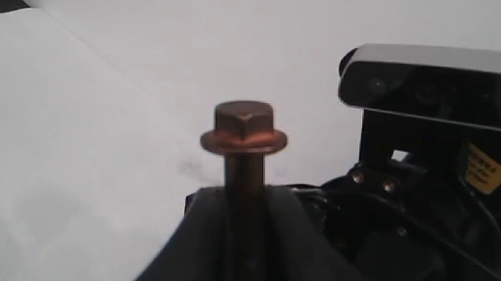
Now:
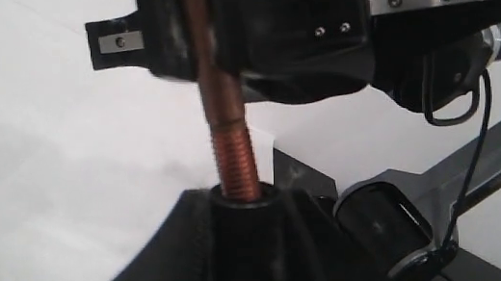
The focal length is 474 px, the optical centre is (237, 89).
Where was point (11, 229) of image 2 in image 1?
out of view
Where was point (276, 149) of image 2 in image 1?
hidden
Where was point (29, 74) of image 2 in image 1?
[93, 122]
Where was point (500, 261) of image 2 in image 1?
out of view
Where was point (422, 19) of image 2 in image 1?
moved
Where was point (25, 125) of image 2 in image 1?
[81, 177]
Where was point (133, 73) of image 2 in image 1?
[187, 134]
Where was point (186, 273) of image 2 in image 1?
on the gripper
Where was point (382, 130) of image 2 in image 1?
hidden
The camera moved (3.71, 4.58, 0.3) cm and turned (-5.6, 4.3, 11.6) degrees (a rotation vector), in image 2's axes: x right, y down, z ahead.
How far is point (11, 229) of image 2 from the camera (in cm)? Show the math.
Same point in image 1: out of view, so can't triangulate
Depth by eye: about 42.2 cm
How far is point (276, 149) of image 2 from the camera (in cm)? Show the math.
Same point in image 1: hidden, so can't triangulate
Depth by eye: about 74.1 cm
